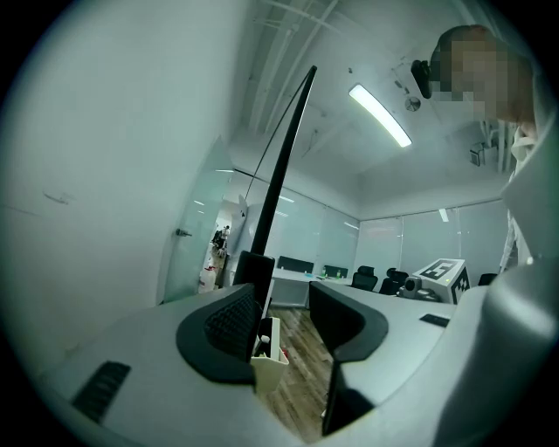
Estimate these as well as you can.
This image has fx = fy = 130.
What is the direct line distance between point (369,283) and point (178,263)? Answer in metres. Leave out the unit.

2.950

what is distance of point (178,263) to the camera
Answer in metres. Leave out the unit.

1.333

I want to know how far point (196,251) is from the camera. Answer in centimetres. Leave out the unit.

173.9

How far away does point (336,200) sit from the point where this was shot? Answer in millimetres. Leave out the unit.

3116

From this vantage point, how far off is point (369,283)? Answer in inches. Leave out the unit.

76.4

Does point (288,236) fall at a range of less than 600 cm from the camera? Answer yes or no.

yes

